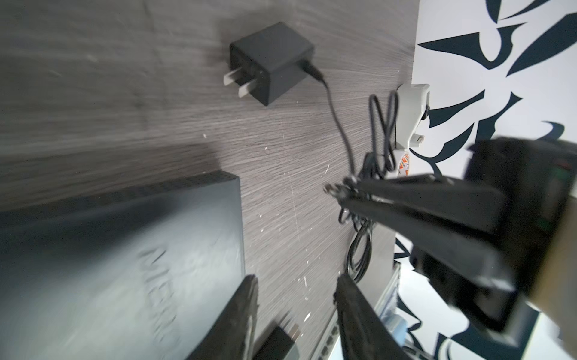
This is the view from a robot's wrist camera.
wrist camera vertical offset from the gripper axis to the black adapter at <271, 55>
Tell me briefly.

I'd say 3.6 inches up.

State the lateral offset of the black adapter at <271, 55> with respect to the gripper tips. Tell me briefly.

That's 0.5 inches to the left.

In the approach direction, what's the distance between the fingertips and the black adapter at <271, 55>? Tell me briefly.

3.3 inches or so.

